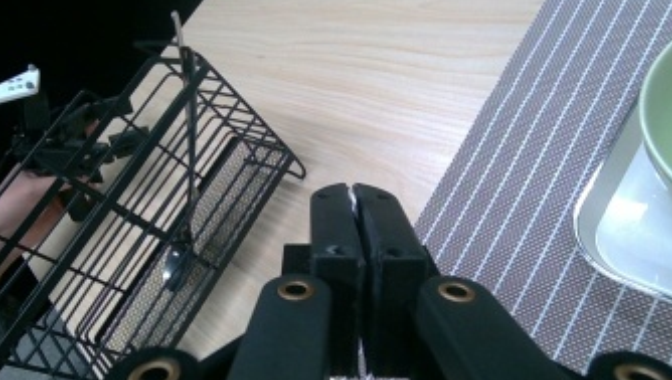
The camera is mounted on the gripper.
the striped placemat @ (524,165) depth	0.274 metres
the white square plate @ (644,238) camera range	0.222 metres
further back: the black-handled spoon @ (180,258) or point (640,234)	the black-handled spoon @ (180,258)
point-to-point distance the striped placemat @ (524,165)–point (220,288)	0.234 metres
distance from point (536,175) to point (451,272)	0.076 metres
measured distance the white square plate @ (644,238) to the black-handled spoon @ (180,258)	0.283 metres
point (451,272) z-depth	0.261 metres
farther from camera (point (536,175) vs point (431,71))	point (431,71)
